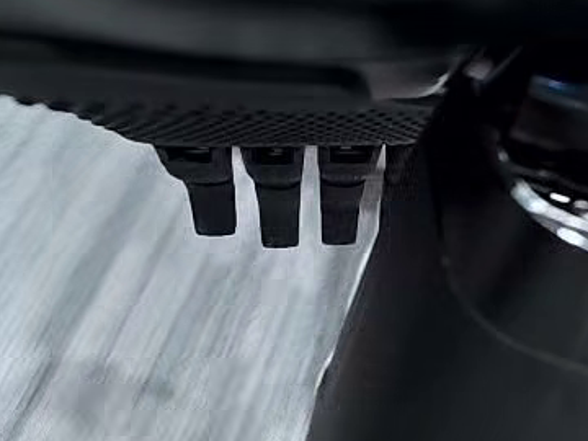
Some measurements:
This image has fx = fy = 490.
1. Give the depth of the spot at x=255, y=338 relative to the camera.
0.628 meters.
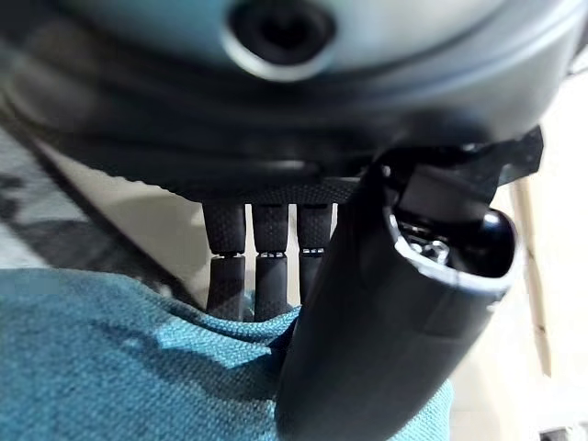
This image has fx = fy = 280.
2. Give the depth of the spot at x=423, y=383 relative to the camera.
0.070 meters.
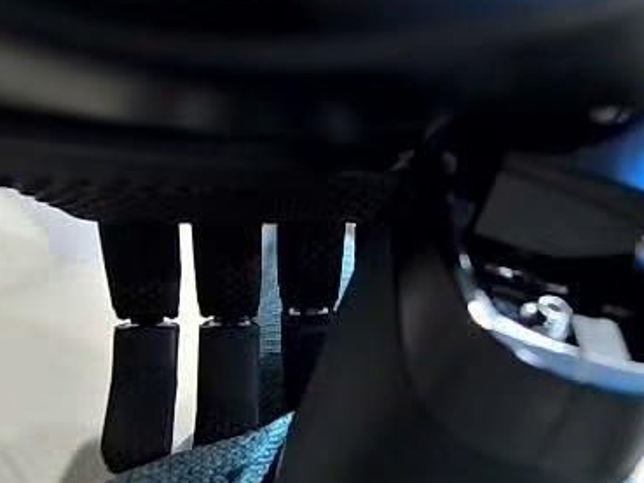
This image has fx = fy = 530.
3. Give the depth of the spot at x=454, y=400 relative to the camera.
0.061 meters.
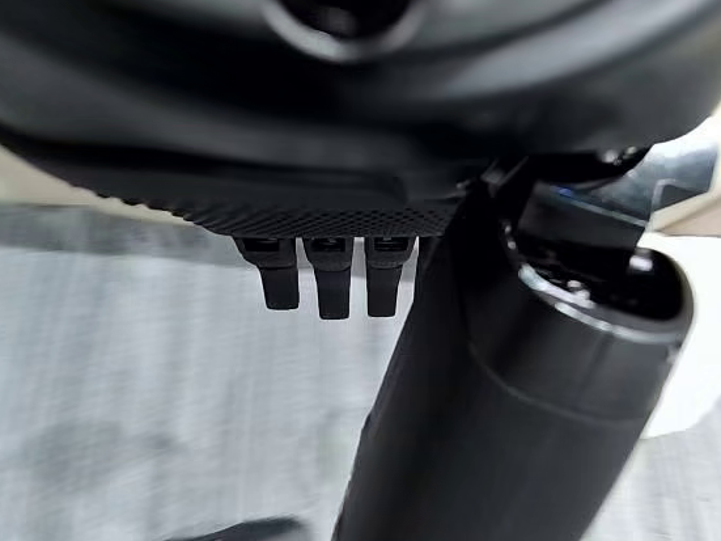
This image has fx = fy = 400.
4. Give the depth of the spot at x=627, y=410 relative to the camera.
0.060 meters.
